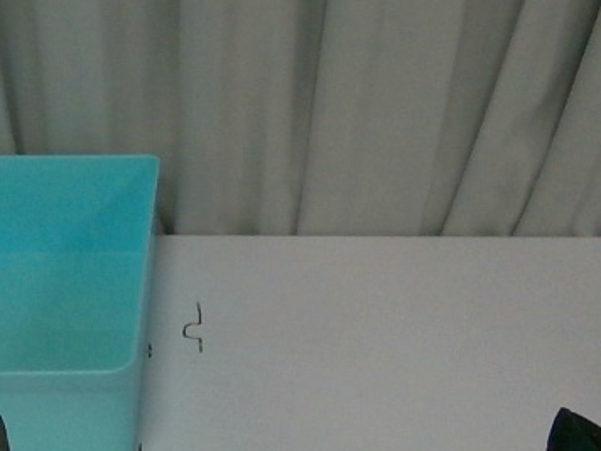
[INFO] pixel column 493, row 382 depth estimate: 0.524 metres
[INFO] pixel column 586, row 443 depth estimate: 0.097 metres
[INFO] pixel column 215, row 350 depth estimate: 0.520 metres
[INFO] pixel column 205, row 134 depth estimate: 0.598 metres
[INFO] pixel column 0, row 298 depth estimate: 0.551 metres
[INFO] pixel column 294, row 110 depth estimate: 0.603 metres
